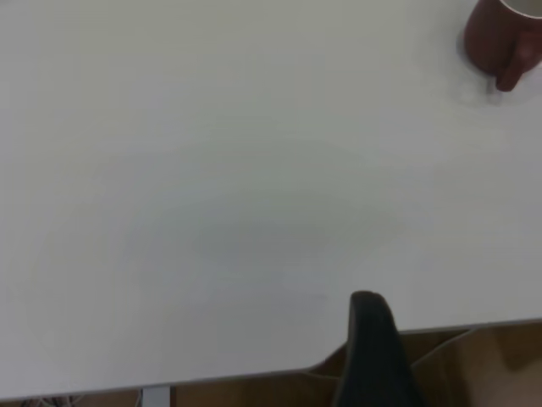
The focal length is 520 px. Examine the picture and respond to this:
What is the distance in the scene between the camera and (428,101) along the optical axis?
1.885ft

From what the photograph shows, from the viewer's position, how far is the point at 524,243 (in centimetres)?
50.2

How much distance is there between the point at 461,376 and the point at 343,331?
0.871m

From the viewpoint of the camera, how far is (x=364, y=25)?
62.2 cm

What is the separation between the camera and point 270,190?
0.522m

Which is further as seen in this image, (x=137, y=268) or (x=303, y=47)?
(x=303, y=47)

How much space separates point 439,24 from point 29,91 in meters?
0.476

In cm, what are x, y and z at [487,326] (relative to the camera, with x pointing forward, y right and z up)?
(46.8, 18.8, -10.4)

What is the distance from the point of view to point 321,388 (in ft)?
3.567

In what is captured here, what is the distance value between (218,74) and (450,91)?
0.259 meters

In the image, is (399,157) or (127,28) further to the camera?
(127,28)

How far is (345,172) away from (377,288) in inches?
4.95

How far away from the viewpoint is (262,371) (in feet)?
1.459

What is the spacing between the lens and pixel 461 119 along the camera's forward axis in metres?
0.565

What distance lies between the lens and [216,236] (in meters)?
0.498

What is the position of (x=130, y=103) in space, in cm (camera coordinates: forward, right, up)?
(56.6, -15.8, 11.6)

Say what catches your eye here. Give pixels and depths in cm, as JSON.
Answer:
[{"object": "red cup", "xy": [499, 42], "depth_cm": 54.2}]

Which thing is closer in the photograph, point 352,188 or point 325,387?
point 352,188
